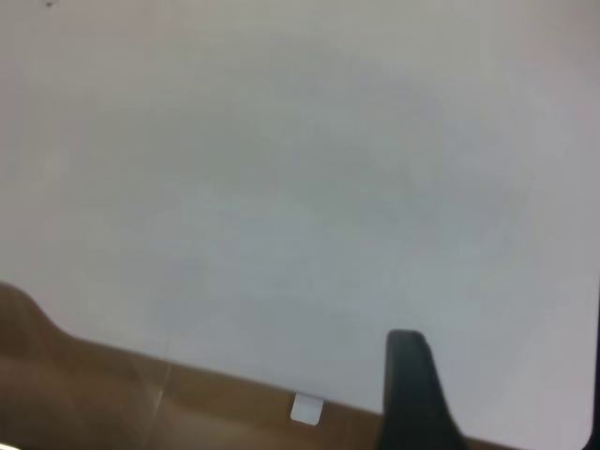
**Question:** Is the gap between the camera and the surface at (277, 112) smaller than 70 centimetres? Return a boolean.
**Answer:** True

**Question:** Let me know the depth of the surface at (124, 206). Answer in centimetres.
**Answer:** Approximately 45.3 centimetres

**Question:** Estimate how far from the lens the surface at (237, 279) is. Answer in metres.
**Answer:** Approximately 0.443 metres

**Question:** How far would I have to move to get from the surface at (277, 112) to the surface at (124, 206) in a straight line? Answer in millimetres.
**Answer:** Approximately 152 millimetres

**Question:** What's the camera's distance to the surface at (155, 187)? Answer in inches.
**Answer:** Approximately 18.1 inches

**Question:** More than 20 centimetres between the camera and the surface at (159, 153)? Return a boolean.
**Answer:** True

